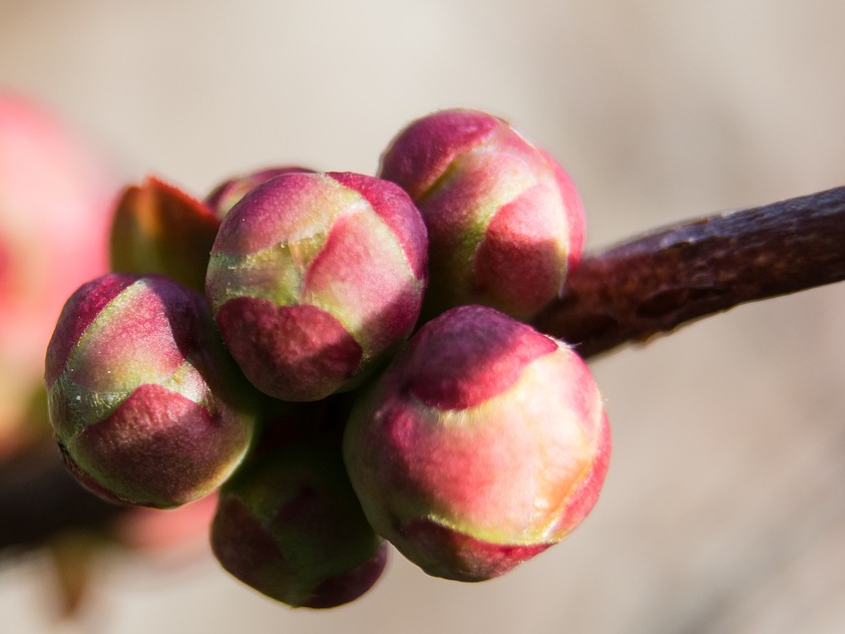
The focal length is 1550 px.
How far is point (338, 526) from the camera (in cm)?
4.7
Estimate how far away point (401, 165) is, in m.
0.049
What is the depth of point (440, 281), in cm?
4.8
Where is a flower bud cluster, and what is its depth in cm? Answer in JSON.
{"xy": [342, 365], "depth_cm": 4.4}
